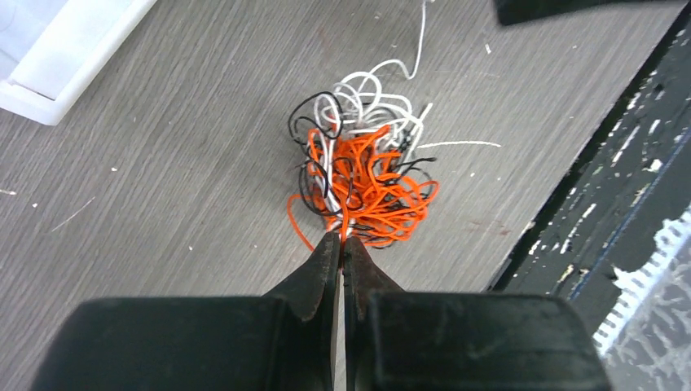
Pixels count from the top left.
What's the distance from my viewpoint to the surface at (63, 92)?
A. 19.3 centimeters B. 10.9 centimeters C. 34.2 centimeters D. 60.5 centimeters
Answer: A
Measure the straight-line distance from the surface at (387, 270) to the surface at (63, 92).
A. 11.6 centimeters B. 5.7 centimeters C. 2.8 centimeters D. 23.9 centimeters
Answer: D
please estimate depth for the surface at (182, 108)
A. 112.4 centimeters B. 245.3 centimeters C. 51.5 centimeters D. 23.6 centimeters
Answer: D
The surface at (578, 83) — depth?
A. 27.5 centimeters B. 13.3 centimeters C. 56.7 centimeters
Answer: A
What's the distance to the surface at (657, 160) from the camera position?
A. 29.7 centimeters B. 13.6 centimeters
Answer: A
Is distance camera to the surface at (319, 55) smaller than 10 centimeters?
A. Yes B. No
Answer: B
